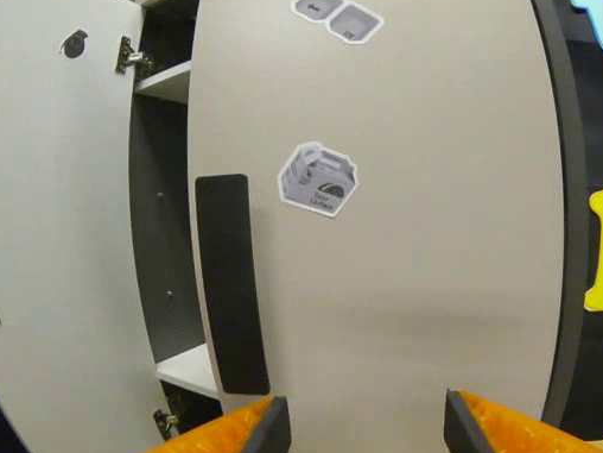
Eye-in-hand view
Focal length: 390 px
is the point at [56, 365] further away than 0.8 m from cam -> Nope.
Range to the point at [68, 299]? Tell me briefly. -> Maybe 0.390 m.
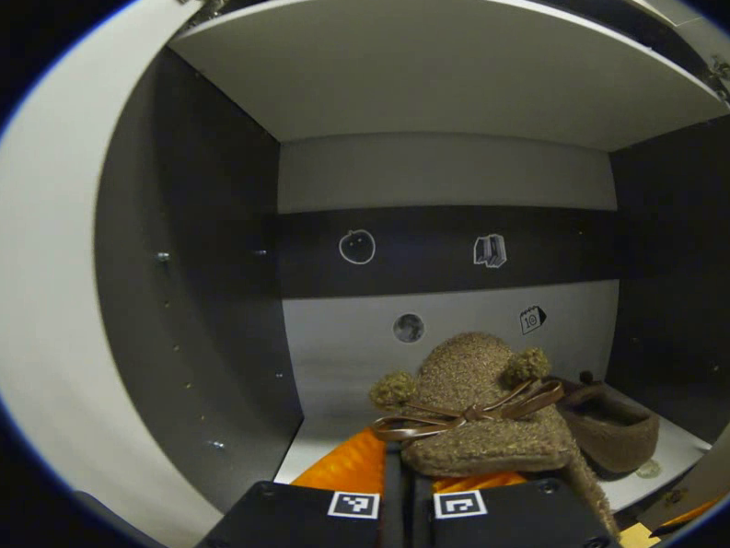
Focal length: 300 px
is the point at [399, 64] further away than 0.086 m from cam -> Yep.
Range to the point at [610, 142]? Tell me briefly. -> Maybe 0.274 m.
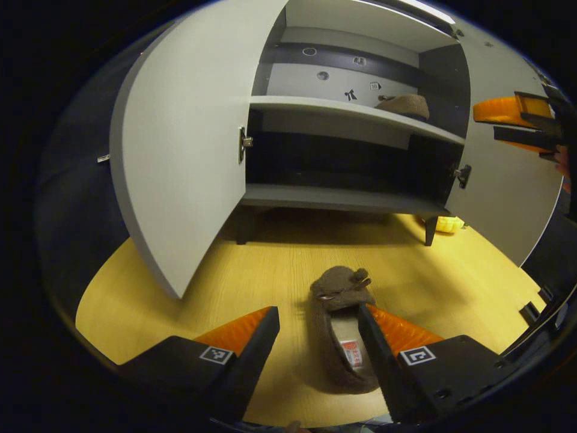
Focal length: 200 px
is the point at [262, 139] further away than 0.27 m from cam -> Yep.
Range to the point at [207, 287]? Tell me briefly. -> Maybe 0.299 m.
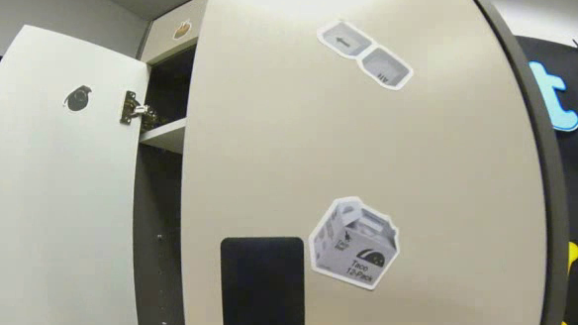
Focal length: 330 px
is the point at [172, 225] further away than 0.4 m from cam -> Yep.
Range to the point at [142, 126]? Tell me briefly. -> Maybe 0.475 m.
